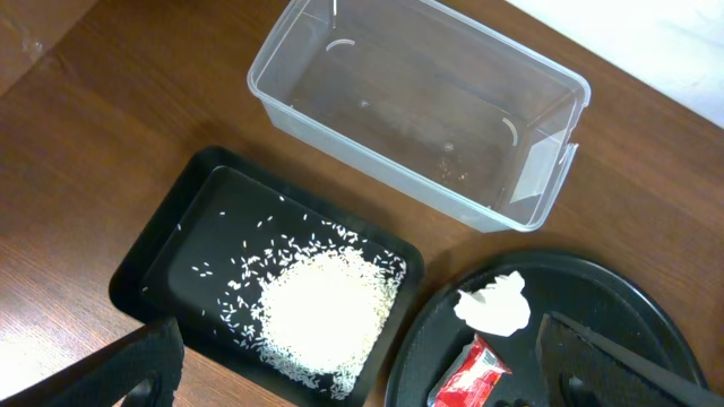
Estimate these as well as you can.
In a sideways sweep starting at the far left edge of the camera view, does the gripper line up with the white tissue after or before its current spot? after
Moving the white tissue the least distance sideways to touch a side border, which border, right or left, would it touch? right
